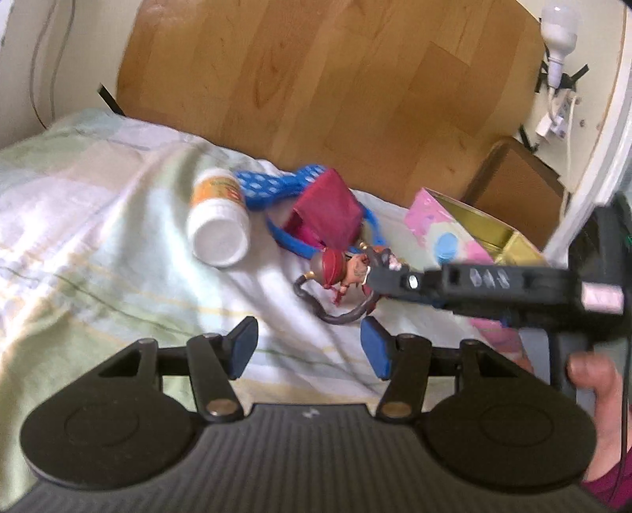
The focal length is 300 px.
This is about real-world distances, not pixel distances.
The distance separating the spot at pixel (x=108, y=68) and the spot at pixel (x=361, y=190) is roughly 54.0 cm.
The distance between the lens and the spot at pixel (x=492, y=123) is 45.4 cm.
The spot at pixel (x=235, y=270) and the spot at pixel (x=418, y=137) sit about 42.0 cm from each other.
